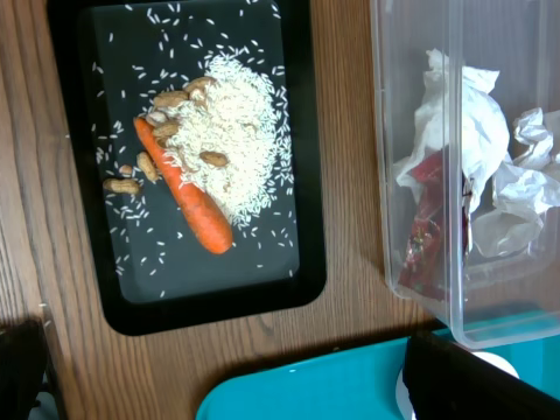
> If I wanted my jaws lined up with the teal tray at pixel column 337, row 385, how far would I slide sideways (centimetres)?
Close to 11.5 centimeters to the right.
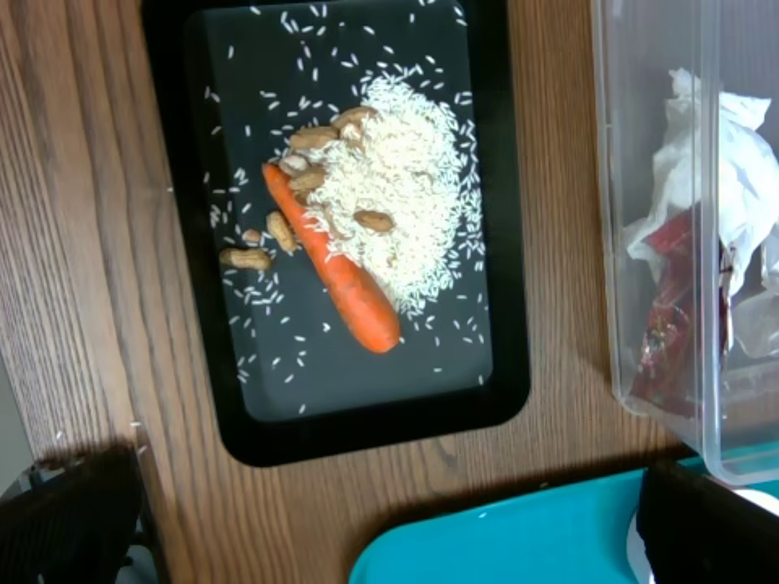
> If I wanted my jaws lined up with the teal tray at pixel column 546, row 536, how far would I slide sideways (centimetres)?
Close to 11.6 centimeters to the right.
